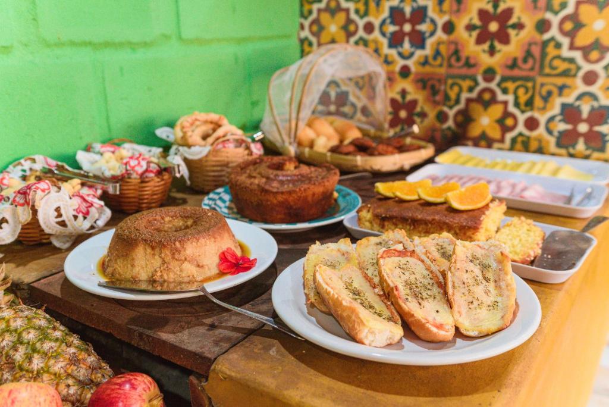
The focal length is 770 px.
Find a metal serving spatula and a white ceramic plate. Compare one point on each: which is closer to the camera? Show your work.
Metal serving spatula: pixel (188, 288), depth: about 92.5 cm
White ceramic plate: pixel (409, 342), depth: about 83.7 cm
Compare the depths: 83.7 < 92.5
Closer to the camera: white ceramic plate
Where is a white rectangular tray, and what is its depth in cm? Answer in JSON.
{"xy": [514, 266], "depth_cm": 99.7}
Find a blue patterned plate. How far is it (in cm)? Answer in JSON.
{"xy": [330, 217], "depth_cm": 118.4}
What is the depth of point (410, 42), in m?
1.734
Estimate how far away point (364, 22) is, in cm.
177.8
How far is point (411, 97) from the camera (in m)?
1.773
